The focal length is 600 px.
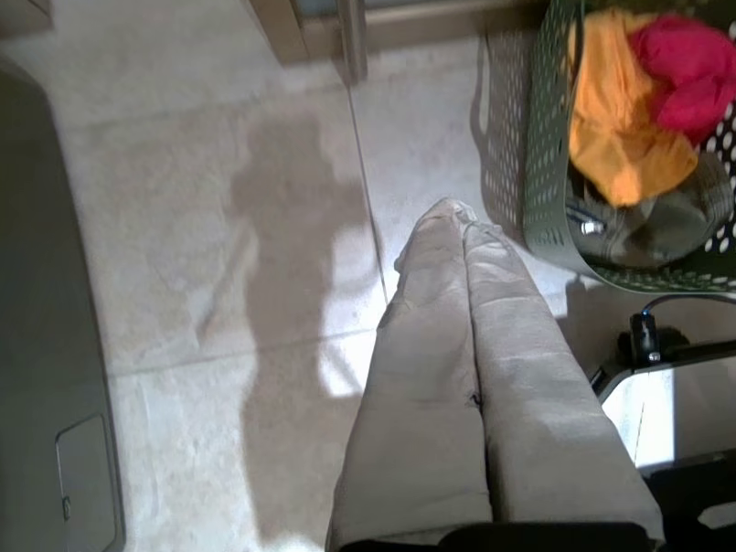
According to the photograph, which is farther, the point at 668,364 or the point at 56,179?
the point at 56,179

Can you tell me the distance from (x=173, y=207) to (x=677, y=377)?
0.655 metres

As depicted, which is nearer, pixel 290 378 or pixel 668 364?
pixel 668 364

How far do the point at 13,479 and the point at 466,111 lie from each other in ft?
2.244

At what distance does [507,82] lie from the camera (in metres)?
0.805

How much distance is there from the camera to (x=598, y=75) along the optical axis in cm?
65.2

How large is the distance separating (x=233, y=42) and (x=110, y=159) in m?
0.231

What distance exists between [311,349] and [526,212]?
34.8 cm

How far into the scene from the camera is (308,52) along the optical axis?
0.769 m

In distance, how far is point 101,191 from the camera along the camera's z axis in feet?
2.692

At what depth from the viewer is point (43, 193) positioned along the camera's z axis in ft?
2.530

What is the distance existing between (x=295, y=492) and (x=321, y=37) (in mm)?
607

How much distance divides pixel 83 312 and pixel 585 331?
68.8 cm

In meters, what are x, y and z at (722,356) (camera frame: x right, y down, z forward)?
(0.351, 0.080, 0.558)

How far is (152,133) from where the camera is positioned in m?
0.815

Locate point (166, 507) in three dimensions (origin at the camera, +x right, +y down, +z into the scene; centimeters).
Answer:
(-27.8, 32.2, 83.9)

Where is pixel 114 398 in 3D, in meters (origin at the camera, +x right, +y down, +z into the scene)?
(-0.347, 0.168, 0.835)

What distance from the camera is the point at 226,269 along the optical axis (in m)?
0.826

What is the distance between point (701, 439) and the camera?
0.555 meters

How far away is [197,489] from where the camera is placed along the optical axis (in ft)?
2.752

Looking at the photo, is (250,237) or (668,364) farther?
(250,237)
